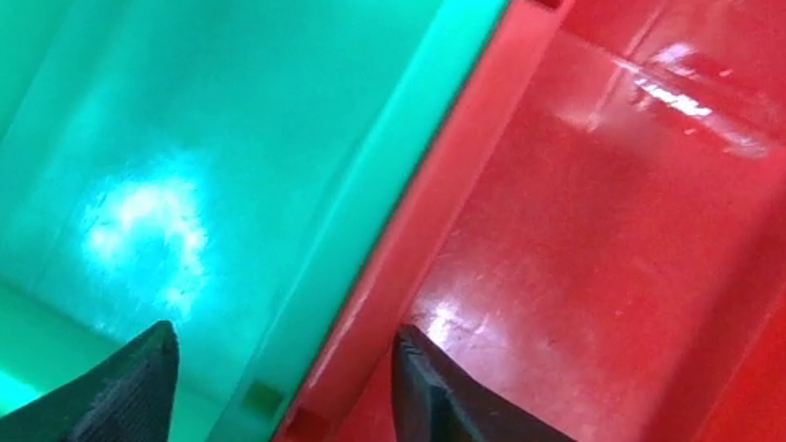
To line up with the red bin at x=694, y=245, the gripper must shift right.
The estimated depth of the red bin from the camera is 19.3 cm.
